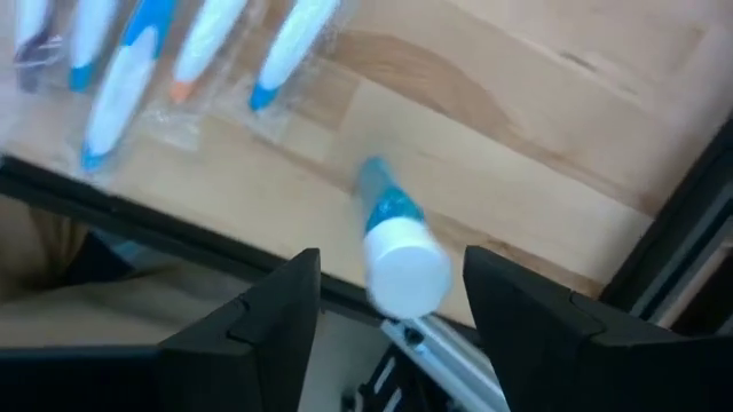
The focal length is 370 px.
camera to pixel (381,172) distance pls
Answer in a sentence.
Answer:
I'd say 177 mm.
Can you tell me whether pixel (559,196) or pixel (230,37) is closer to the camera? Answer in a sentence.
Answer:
I'd say pixel (230,37).
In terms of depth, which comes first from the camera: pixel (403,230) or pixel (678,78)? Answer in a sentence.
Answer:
Pixel (403,230) is closer to the camera.
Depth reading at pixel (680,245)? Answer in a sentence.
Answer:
It's roughly 197 mm from the lens.
